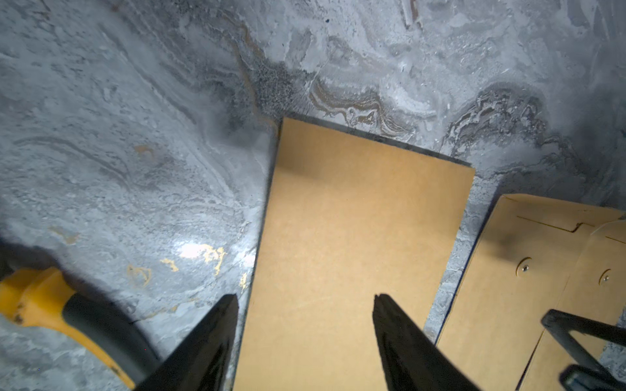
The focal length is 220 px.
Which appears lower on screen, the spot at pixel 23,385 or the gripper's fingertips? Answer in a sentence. In the photo, the spot at pixel 23,385 appears lower than the gripper's fingertips.
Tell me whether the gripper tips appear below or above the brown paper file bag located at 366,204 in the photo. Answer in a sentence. The gripper tips appear below the brown paper file bag located at 366,204 in the photo.
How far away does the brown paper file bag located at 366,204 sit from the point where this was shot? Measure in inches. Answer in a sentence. Looking through the camera, the brown paper file bag located at 366,204 is about 6.6 in away.
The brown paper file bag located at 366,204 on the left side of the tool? no
